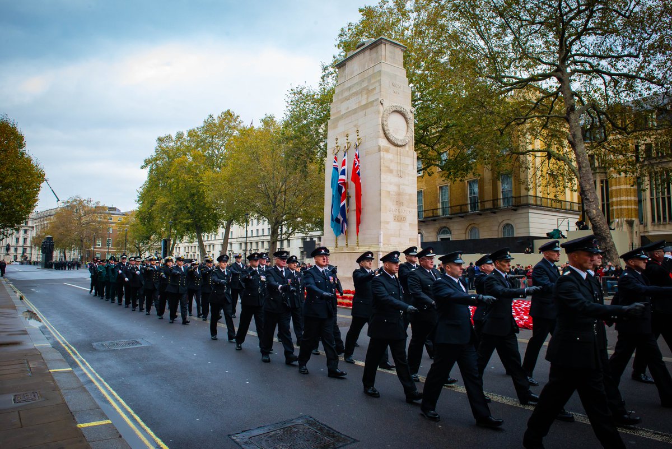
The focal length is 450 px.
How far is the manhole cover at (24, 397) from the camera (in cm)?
531.2
